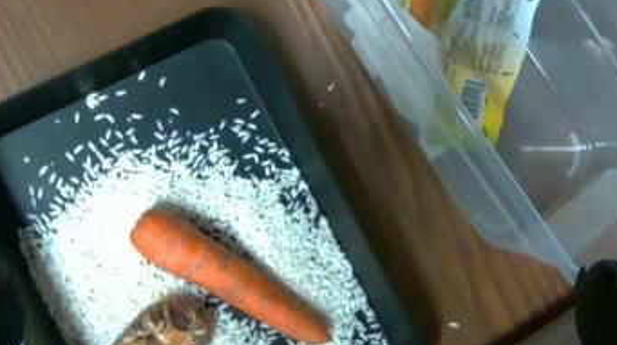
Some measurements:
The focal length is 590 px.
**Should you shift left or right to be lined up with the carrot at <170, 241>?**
Left.

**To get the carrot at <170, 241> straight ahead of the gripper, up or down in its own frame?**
Down.

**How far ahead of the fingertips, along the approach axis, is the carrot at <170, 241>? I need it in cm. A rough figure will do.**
About 19 cm.

